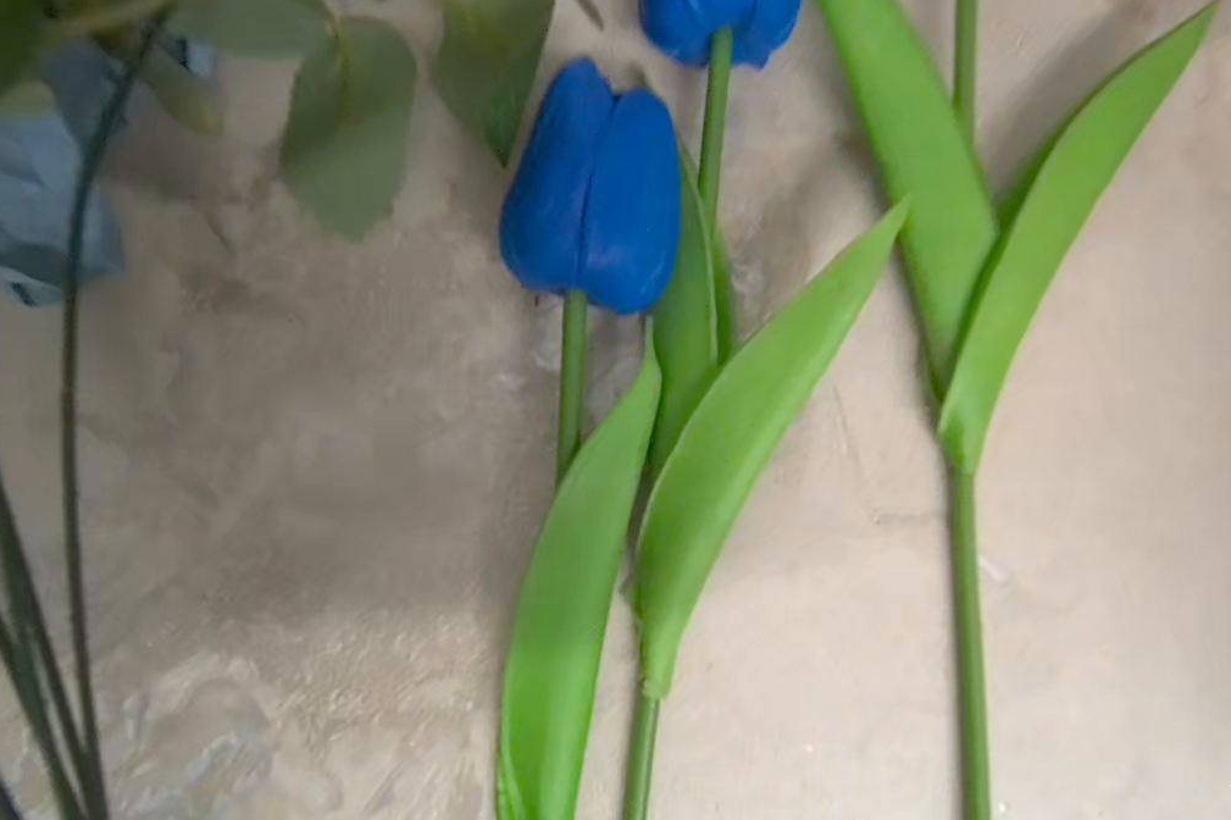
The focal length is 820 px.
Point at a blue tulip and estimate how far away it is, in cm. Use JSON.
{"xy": [591, 221], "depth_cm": 15.3}
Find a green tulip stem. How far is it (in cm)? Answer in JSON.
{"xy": [720, 44], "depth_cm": 16.7}
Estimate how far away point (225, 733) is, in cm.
17.1
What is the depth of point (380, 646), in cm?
17.4
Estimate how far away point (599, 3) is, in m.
0.191
